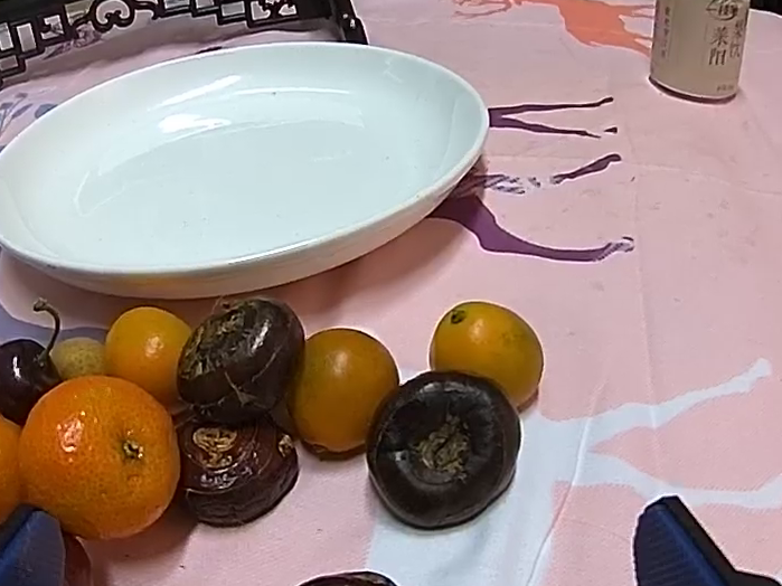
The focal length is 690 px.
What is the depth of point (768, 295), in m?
0.247
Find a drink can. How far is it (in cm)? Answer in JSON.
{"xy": [699, 11], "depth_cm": 36.6}
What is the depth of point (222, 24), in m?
0.537
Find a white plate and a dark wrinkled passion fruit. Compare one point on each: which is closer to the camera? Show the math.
White plate: at (246, 168), depth ~ 35.7 cm
Dark wrinkled passion fruit: at (445, 441), depth ~ 18.8 cm
Depths: 18.8 < 35.7
Closer: dark wrinkled passion fruit
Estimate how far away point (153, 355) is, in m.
0.217
